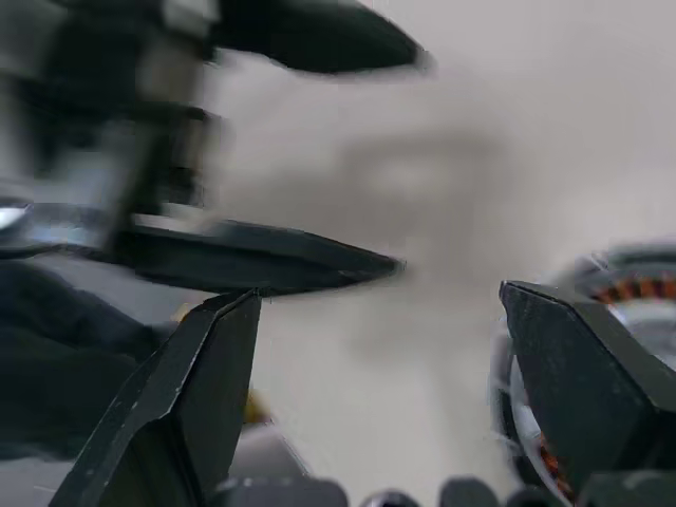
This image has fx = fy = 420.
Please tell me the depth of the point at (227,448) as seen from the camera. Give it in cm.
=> 7.5 cm
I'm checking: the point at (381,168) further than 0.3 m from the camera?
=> no
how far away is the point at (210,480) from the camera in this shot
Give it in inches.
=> 2.7 in
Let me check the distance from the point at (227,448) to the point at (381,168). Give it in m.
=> 0.175 m
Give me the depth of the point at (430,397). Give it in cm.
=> 16.5 cm
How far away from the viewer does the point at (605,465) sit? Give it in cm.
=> 6.5 cm
